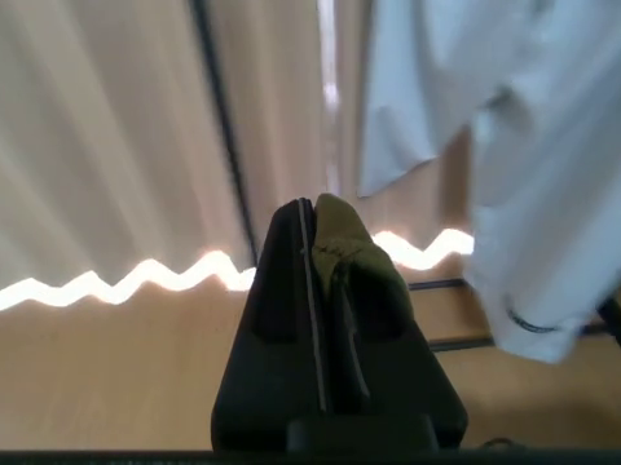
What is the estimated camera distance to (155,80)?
69.0 cm

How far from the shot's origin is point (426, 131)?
0.732 metres

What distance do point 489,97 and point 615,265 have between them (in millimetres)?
254

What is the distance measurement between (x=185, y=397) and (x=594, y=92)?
2.875 ft

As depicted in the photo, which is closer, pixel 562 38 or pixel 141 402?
pixel 562 38

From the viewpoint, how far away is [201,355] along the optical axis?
0.961m

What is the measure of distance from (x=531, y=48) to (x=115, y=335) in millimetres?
1002

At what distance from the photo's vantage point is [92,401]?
91.0cm

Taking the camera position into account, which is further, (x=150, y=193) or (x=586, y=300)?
(x=150, y=193)

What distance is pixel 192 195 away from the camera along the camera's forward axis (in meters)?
0.889

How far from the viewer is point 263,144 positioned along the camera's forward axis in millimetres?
830

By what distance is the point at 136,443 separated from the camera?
2.768ft

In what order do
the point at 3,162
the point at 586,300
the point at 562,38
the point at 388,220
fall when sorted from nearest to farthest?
the point at 562,38 → the point at 586,300 → the point at 3,162 → the point at 388,220

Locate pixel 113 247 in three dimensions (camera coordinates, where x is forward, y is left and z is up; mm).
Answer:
(985, 472, -35)

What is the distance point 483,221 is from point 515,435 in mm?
406

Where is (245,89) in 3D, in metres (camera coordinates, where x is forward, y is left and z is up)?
(0.731, 0.114, 0.249)

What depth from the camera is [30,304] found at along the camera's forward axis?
3.564ft

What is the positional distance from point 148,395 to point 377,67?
80.8 centimetres

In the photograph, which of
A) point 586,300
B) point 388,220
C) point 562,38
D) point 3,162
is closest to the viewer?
point 562,38

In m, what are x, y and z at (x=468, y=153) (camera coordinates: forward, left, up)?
(0.793, -0.287, 0.145)

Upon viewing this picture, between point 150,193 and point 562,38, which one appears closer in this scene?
point 562,38

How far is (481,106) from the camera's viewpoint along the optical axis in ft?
1.944

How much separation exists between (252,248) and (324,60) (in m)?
0.499
